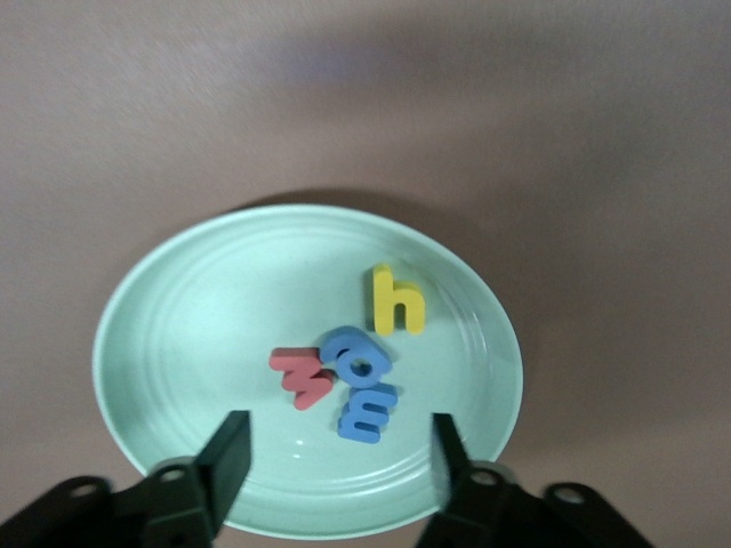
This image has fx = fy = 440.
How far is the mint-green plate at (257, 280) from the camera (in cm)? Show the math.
Actual size ≈ 19.3 cm
Edges: (94, 372), (521, 372)
Size in the image = 521 - 94 = 427 px
Distance = focal length · actual size / size in the image = 440 · 19.3 / 427 = 19.9 cm
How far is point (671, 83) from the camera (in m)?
0.17
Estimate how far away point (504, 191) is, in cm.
19.3
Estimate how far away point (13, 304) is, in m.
0.21
